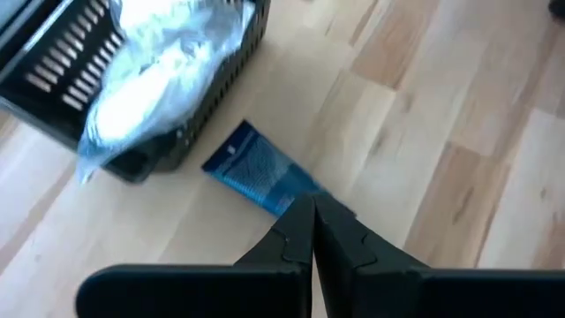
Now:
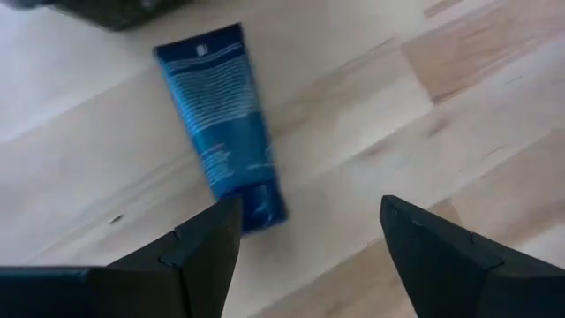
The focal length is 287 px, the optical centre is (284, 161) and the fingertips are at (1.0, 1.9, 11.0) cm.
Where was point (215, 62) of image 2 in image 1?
[245, 151]
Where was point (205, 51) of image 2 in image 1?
[234, 149]
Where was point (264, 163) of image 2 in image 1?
[319, 190]
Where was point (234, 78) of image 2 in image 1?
[263, 152]
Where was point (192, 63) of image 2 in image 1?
[231, 160]
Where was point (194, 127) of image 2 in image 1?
[259, 197]
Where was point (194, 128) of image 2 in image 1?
[260, 198]
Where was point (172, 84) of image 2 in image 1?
[228, 179]
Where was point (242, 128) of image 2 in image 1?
[290, 178]
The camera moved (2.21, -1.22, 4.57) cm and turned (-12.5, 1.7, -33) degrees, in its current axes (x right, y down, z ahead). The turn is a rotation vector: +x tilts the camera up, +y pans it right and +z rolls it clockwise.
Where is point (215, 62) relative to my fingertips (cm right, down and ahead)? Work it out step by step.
Same point in image 1: (245, 151)
Lens distortion: small
Corrected for the turn = (245, 151) rotated by (12.5, -1.7, 33) degrees = (265, 67)
Shift in x = 265 - 215 = 50 px
Pixels from centre = 265 - 284 = -19 px
Depth = (focal length * move right - pixels from centre * move ahead) / shift = (287 * 2.21 - (-19) * 4.57) / 50 = (634.27 - (-86.83)) / 50 = 721.1 / 50 = 14.4 cm
Right of the camera = (x - centre x) * depth / focal length = (215 - 284) * 14.4 / 287 = -3.5 cm
Down from the camera = (y - centre y) * depth / focal length = (62 - 161) * 14.4 / 287 = -5.0 cm
Offset = (right, down, depth) - fingertips = (-3.5, -5.0, 14.4) - (1.0, 1.9, 11.0) = (-4.5, -6.9, 3.4) cm
Would the fingertips close on that exact spot? no
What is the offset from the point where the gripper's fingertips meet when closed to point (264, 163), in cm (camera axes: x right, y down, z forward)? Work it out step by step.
Same point in image 1: (319, 190)
Lens distortion: small
Corrected for the turn = (319, 190) rotated by (12.5, -1.7, 33) degrees = (307, 143)
Shift in x = 307 - 264 = 43 px
Pixels from centre = 307 - 284 = 23 px
Depth = (focal length * move right - pixels from centre * move ahead) / shift = (287 * 2.21 - 23 * 4.57) / 43 = (634.27 - 105.11) / 43 = 529.16 / 43 = 12.3 cm
Right of the camera = (x - centre x) * depth / focal length = (264 - 284) * 12.3 / 287 = -0.9 cm
Down from the camera = (y - centre y) * depth / focal length = (163 - 161) * 12.3 / 287 = 0.1 cm
Offset = (right, down, depth) - fingertips = (-0.9, 0.1, 12.3) - (1.0, 1.9, 11.0) = (-1.9, -1.8, 1.3) cm
Would the fingertips close on that exact spot? no
